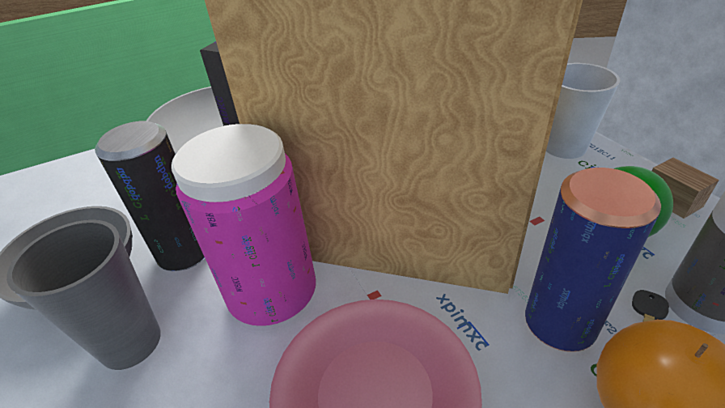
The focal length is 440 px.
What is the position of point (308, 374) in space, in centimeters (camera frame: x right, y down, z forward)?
(-3.9, 12.2, 31.6)

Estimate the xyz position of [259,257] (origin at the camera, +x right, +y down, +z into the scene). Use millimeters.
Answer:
(-71, 37, 305)

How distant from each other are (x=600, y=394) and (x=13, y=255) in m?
0.48

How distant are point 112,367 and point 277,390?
137 millimetres

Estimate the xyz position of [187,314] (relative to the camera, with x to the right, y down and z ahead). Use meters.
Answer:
(-0.149, 0.094, 0.375)

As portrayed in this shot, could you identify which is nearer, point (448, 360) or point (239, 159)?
point (239, 159)

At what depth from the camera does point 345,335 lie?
0.34m

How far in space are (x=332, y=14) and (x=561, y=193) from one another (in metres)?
0.17

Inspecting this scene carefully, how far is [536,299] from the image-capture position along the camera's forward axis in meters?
0.32

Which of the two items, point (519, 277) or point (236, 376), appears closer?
point (236, 376)

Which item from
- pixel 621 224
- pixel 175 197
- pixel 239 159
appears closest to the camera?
pixel 621 224

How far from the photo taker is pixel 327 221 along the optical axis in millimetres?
370

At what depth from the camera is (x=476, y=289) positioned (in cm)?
37.4

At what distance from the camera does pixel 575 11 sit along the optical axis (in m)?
0.23

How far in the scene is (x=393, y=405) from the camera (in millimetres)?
300

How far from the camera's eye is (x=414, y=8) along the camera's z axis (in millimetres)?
240

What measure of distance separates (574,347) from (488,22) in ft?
0.76

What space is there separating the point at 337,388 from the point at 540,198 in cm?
28.1

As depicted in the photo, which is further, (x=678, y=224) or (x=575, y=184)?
(x=678, y=224)

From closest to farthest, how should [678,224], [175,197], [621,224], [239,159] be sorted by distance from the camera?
[621,224] → [239,159] → [175,197] → [678,224]

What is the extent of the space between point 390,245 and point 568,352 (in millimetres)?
155

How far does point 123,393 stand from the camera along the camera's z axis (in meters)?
0.33

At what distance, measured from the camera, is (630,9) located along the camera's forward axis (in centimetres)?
153.4
